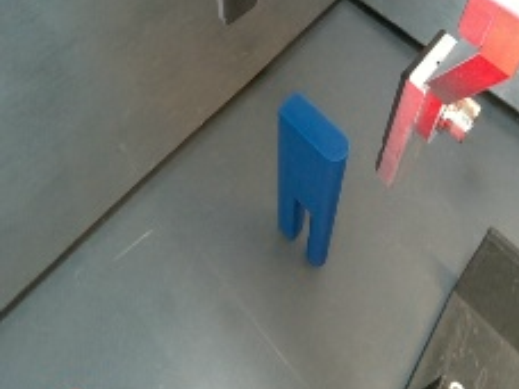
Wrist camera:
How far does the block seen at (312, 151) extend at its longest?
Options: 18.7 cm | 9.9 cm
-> 9.9 cm
